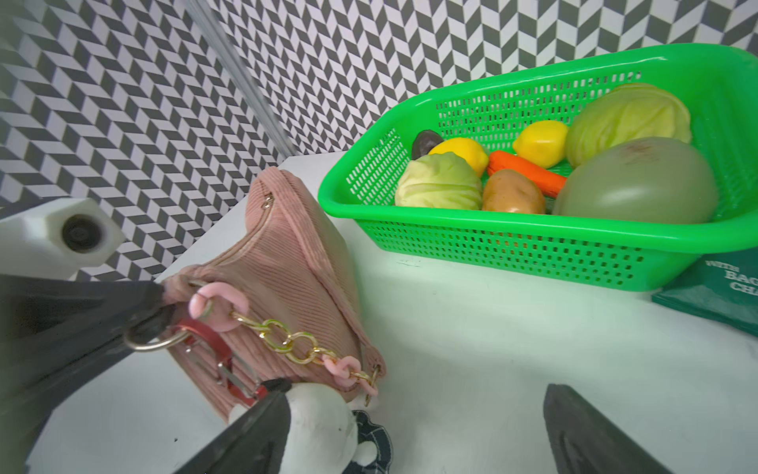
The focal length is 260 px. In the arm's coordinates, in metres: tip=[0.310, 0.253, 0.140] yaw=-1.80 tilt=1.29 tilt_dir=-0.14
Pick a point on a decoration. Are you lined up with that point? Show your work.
Decoration: pixel (324, 427)
Spot straight below the gripper: (457, 467)
Error right in the picture ≈ -0.050 m
Error up in the picture ≈ 0.003 m
Picture right, in the arm's axes = (cos(yaw), sin(yaw)) = (cos(-1.80), sin(-1.80)) = (-0.227, -0.974)
Picture up, in the arm's axes = (-sin(yaw), cos(yaw)) = (0.974, -0.227)
Move = error right · picture right + error up · picture up = -0.050 · (-0.227, -0.974) + 0.003 · (0.974, -0.227) = (0.014, 0.048) m
Target = tip + move = (0.310, 0.253) + (0.014, 0.048) = (0.324, 0.301) m
Distance to move = √(0.014² + 0.048²) = 0.050 m
Lined up (within 0.02 m)? 0.050 ≥ 0.02, so no
